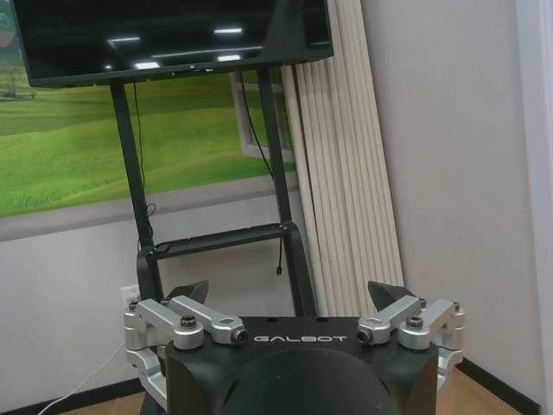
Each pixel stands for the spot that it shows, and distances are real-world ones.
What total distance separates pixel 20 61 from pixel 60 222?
58.3cm

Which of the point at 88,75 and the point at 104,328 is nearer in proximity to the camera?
the point at 88,75

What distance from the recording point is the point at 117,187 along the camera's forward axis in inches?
50.75

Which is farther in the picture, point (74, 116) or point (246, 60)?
point (74, 116)

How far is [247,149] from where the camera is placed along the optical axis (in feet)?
4.552

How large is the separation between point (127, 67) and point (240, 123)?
18.49 inches

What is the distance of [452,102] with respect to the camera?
101.6 centimetres

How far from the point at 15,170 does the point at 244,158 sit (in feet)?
2.727

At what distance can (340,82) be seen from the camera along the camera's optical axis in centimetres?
130.1

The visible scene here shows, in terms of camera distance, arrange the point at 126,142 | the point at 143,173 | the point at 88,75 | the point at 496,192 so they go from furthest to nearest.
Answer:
1. the point at 143,173
2. the point at 126,142
3. the point at 88,75
4. the point at 496,192

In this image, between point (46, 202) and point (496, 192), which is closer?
point (496, 192)

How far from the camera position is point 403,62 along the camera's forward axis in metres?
1.192

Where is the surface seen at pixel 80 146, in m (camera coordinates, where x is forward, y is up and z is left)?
(1.251, 0.238, 0.709)

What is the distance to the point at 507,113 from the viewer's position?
0.849 metres

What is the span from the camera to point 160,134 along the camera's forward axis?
131.1 centimetres

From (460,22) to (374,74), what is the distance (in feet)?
1.453

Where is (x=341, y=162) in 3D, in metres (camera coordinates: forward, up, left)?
(1.322, 0.188, -0.274)

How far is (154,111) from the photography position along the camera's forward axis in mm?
1299

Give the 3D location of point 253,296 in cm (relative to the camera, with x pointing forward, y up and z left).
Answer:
(143.9, -36.4, 7.6)

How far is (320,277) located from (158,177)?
74.9 cm

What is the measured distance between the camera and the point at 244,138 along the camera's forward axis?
4.533 feet

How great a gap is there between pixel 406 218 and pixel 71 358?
1.424 meters

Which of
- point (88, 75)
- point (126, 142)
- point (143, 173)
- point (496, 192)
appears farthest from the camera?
point (143, 173)
